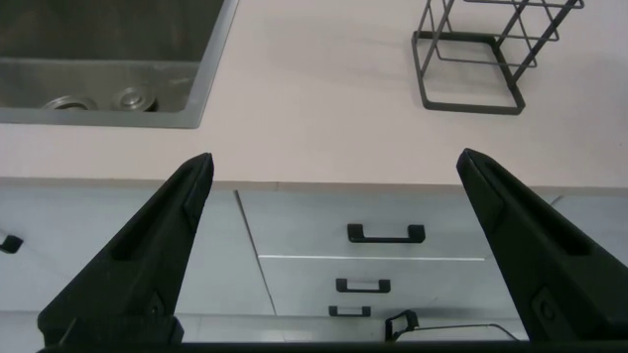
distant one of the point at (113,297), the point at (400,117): the point at (400,117)
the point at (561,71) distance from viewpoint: 468 millimetres
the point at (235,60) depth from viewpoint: 462 millimetres
